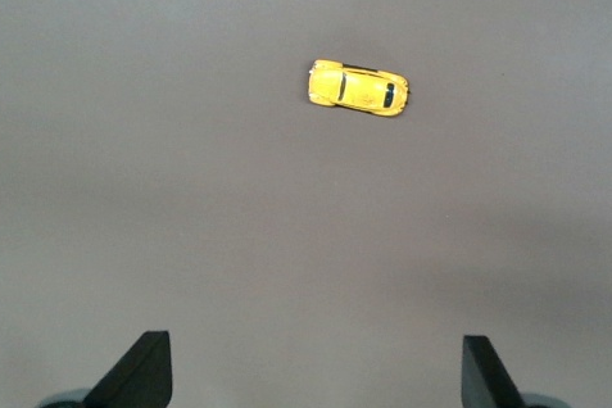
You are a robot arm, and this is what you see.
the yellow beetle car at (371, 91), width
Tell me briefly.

It measures about 0.043 meters.

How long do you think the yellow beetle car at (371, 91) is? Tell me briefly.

I'd say 0.104 meters.

